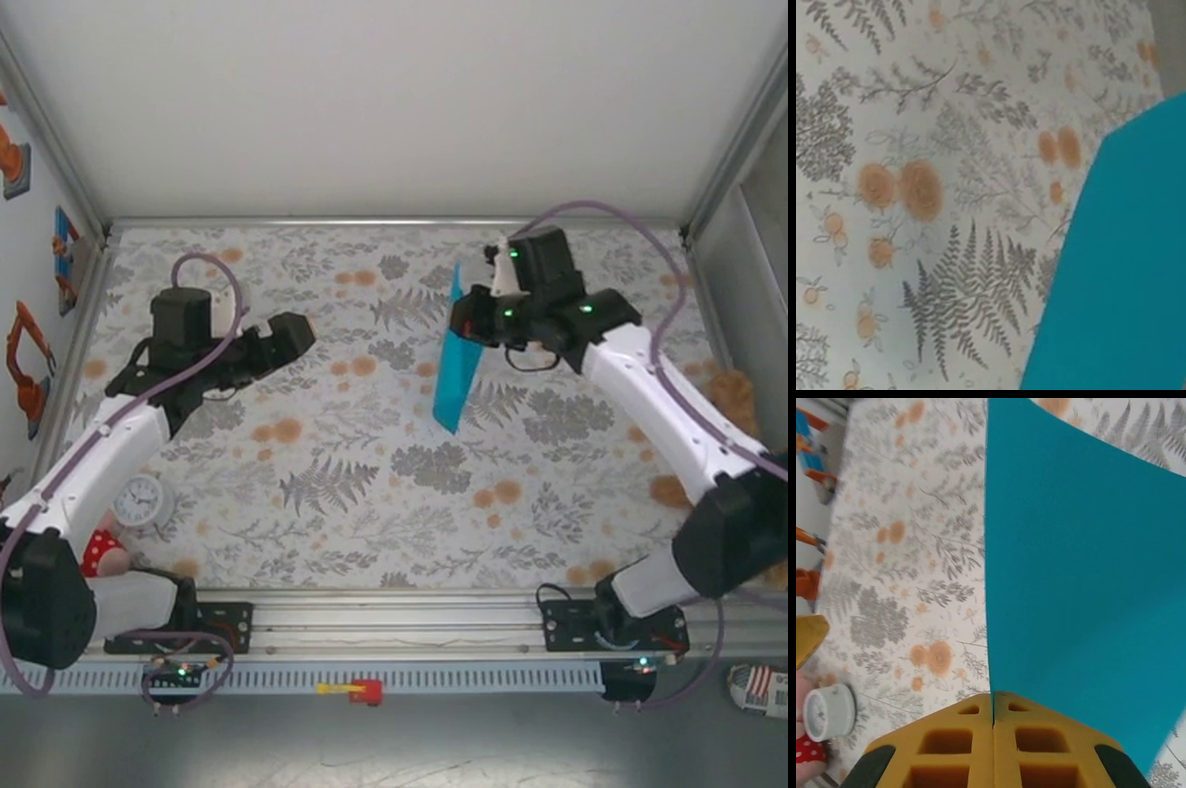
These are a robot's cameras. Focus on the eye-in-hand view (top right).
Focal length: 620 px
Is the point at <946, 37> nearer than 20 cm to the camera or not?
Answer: nope
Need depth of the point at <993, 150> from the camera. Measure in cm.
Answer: around 48.0 cm
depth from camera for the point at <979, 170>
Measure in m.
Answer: around 0.459 m
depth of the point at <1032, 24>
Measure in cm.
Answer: around 56.2 cm
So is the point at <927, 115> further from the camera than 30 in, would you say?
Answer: nope
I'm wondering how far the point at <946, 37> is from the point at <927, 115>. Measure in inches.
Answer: around 2.8 in
